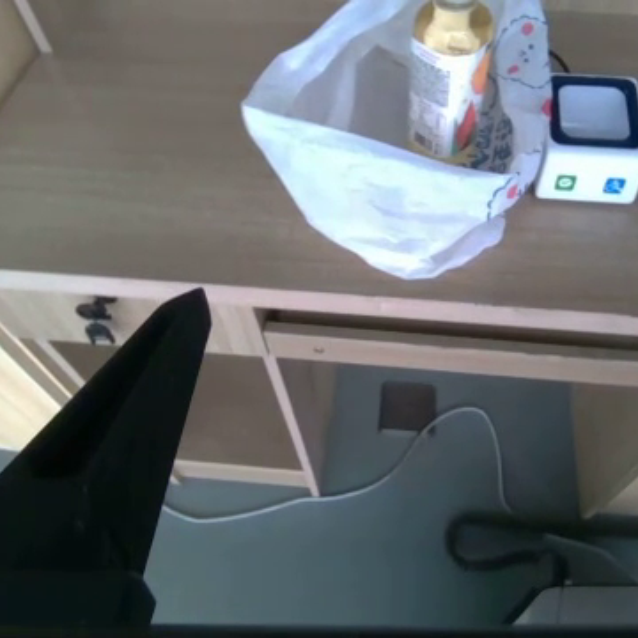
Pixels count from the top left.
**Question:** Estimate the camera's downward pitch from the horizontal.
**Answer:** ~55 deg

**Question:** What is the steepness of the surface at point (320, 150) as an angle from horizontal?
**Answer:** ~55 deg

